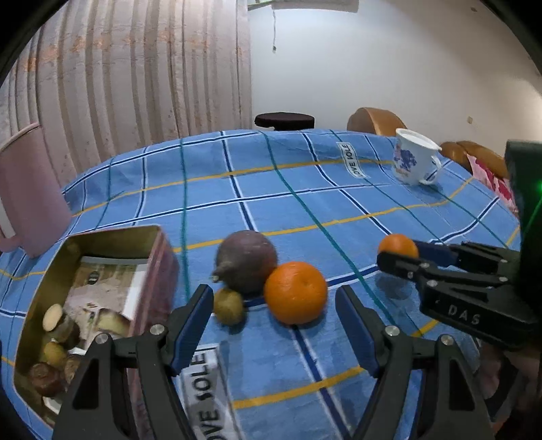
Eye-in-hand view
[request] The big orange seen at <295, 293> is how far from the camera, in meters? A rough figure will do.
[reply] Roughly 0.13 m.
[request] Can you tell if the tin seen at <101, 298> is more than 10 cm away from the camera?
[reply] Yes.
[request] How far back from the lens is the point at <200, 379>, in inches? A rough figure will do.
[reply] Roughly 4 in.
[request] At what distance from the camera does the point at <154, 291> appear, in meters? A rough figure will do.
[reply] Roughly 0.13 m.
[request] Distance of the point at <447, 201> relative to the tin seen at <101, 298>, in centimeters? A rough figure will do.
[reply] Roughly 55 cm.
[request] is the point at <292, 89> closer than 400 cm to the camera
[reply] Yes.
